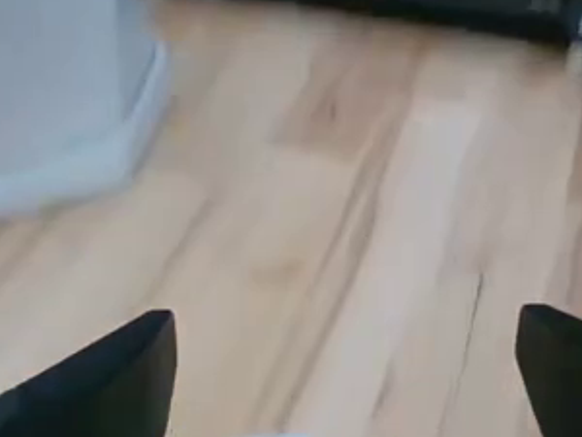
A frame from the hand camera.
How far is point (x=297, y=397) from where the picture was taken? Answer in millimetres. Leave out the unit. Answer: 214
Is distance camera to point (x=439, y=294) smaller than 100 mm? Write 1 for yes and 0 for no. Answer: 0
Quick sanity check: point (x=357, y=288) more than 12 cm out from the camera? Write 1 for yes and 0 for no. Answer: 1
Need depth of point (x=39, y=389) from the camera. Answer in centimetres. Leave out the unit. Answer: 7.4
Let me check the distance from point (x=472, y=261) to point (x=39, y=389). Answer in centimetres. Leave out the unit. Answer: 19.7
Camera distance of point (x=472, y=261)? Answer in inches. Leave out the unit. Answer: 9.6
